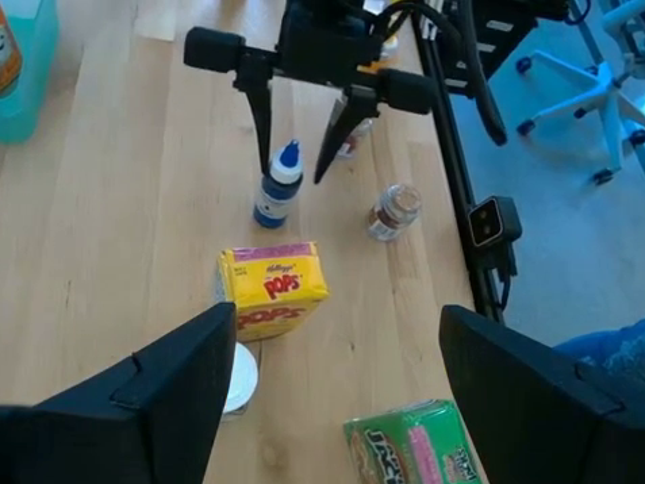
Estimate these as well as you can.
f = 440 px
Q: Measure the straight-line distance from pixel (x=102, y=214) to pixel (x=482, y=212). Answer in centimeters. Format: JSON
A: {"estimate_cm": 39}
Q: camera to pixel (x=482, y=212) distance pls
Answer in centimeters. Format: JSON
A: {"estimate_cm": 49}
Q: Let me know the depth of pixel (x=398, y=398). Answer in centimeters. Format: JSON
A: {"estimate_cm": 41}
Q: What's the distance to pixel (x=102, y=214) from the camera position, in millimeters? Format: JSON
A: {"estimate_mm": 394}
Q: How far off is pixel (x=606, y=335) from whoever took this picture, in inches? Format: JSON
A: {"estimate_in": 42}
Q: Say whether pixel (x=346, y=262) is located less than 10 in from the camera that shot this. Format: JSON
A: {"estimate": false}
